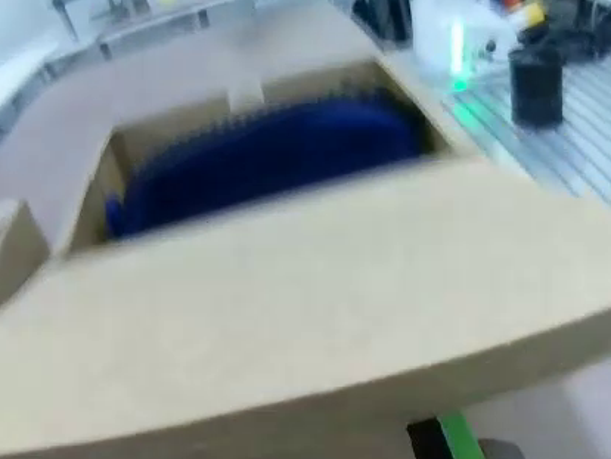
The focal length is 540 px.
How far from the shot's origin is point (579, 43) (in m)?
0.888

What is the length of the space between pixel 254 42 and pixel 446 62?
0.326 metres

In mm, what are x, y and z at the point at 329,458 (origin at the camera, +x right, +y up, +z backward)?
(13, -111, -245)

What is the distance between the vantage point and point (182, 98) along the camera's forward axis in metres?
0.677

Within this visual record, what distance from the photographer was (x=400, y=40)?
2161 millimetres

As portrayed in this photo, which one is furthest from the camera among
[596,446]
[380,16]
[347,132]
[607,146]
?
[380,16]

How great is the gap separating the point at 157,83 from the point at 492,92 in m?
0.530

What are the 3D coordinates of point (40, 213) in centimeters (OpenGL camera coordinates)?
(-27.3, 1.9, -50.7)

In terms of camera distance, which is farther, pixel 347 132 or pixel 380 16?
pixel 380 16

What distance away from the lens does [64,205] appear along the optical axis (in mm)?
506

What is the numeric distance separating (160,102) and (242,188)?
0.452 meters

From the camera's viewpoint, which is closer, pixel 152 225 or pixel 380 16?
pixel 152 225

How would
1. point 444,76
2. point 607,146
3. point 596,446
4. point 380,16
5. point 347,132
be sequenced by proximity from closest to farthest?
point 596,446 → point 347,132 → point 607,146 → point 444,76 → point 380,16

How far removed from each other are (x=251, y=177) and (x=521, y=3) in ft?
2.868

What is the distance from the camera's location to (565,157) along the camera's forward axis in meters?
0.644

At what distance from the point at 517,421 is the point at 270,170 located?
181 mm

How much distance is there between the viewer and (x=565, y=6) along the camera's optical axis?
3.196 ft

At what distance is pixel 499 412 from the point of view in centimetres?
24.3

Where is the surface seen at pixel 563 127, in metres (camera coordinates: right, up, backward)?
(0.371, 0.147, -0.702)

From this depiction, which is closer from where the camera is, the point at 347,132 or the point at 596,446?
the point at 596,446

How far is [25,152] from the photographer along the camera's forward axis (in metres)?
0.669

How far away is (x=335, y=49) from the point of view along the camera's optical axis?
2.305ft

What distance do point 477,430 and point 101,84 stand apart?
0.813 m
